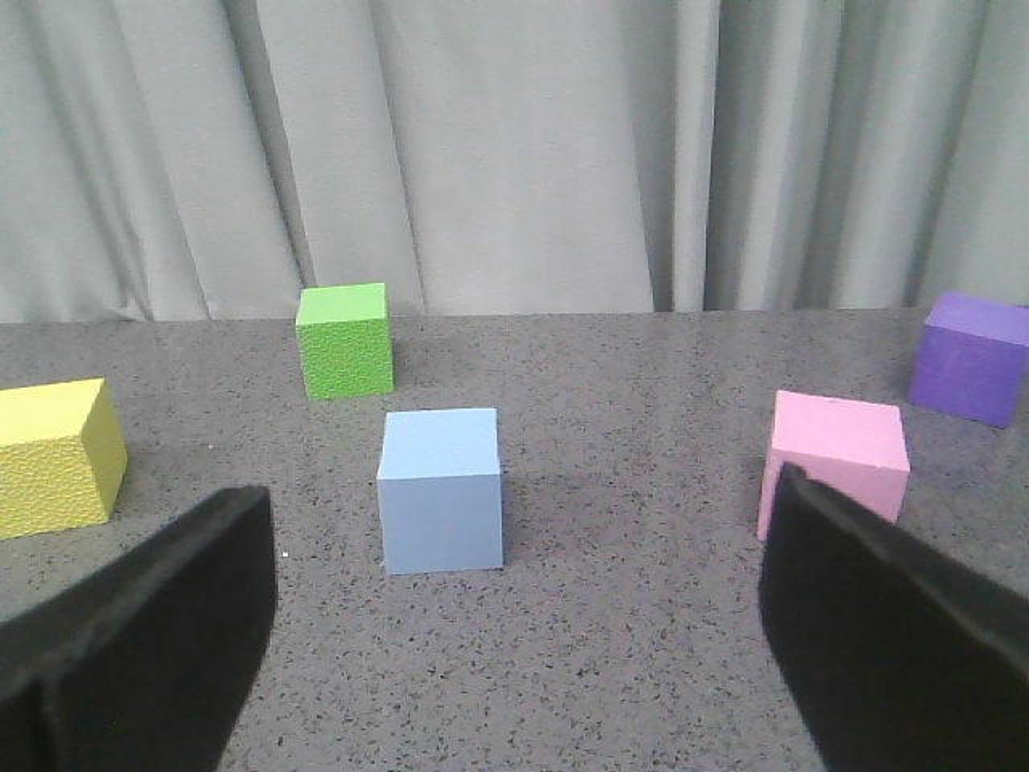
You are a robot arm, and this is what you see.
Operator: Between the yellow cube at (61, 446) and the purple cube at (973, 354), which is further from where the shot was taken? Use a full sentence.
Robot: Of the purple cube at (973, 354) and the yellow cube at (61, 446), the more remote from the camera is the purple cube.
Operator: Could you tell me whether the green cube at (341, 320) would fit into a gap 0.04 metres wide?
Robot: no
Operator: How far from the camera would you say the green cube at (341, 320) is? Round it. Use a full sentence.
Robot: Seen from the camera, the green cube at (341, 320) lies at a depth of 0.53 metres.
